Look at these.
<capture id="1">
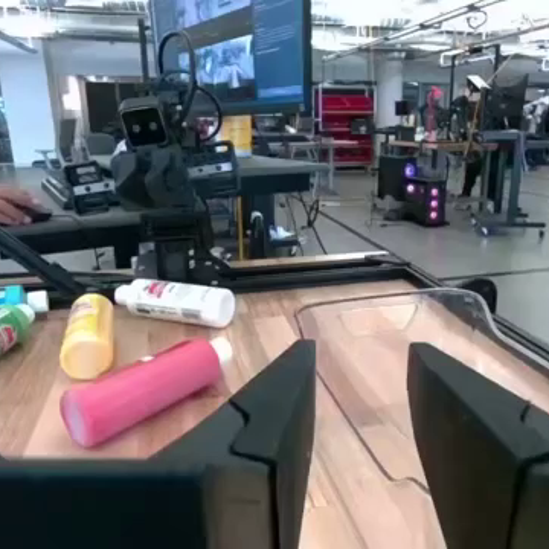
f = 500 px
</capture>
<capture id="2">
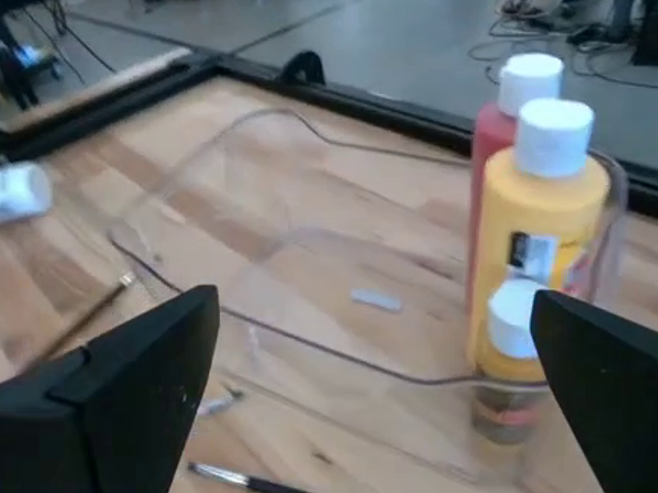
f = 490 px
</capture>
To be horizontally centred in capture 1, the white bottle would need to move right.
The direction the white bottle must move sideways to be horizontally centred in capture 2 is right.
